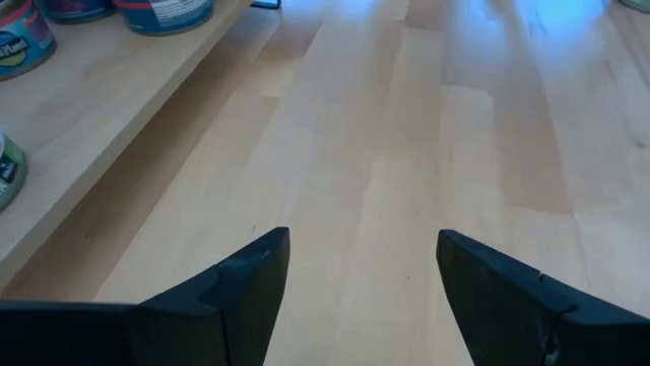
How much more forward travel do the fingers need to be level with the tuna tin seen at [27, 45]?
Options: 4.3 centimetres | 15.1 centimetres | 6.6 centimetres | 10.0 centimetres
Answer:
15.1 centimetres
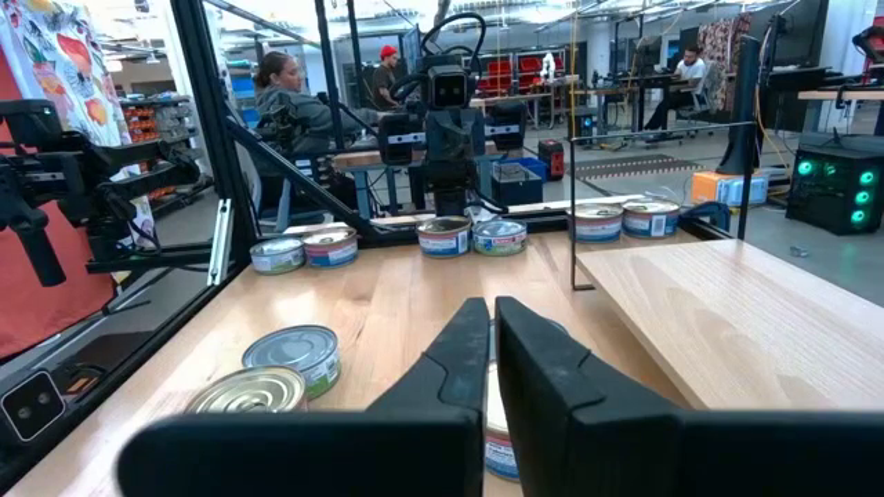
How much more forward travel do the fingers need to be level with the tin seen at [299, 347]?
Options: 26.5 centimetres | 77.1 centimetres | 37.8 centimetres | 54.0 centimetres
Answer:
26.5 centimetres
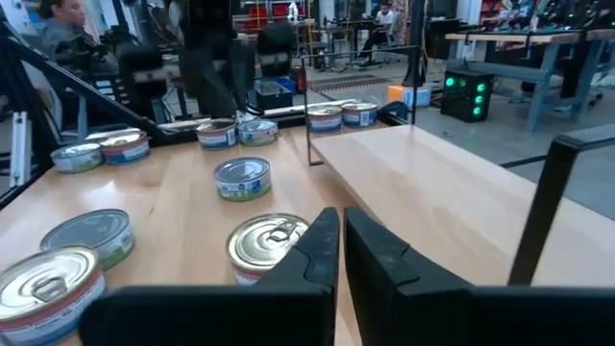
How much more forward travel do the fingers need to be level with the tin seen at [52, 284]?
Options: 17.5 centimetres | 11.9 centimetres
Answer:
11.9 centimetres
